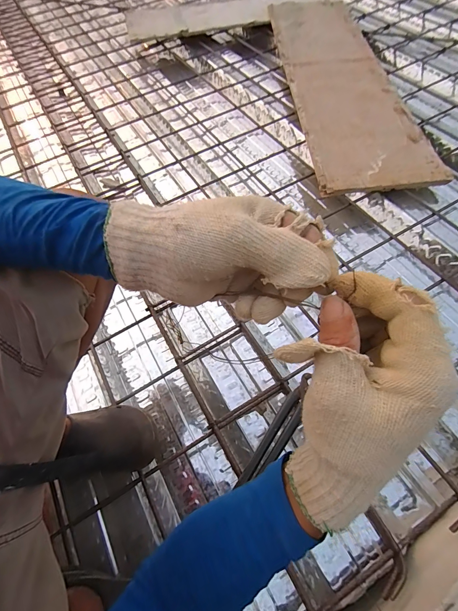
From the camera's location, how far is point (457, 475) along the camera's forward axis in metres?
0.528

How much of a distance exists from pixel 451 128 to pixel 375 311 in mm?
1163

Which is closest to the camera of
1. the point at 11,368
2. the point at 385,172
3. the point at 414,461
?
the point at 11,368

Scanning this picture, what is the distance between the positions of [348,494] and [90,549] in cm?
51.6

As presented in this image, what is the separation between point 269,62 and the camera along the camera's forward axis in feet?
4.145

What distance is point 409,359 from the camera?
16.3 cm

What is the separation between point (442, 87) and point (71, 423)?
1.608m

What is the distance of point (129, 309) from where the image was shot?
84.0cm

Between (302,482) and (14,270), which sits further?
(14,270)

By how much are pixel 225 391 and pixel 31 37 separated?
206.5 centimetres

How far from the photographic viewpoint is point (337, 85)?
1031mm

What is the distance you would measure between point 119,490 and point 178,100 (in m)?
1.290

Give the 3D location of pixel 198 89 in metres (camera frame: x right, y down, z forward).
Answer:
(-0.134, -0.932, 1.290)

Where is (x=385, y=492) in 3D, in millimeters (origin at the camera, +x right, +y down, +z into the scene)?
(293, 349, 539)

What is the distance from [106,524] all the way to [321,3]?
6.544 feet

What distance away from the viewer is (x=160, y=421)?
0.617m

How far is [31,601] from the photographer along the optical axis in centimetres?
28.5

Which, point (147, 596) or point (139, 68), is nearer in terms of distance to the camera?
point (147, 596)

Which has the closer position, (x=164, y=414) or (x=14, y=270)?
(x=14, y=270)

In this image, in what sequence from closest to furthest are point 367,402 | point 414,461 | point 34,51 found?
point 367,402
point 414,461
point 34,51

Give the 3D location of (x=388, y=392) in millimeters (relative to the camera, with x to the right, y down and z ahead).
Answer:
(92, 50, 168)

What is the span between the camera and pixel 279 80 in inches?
47.10

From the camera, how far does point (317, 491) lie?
0.193 metres
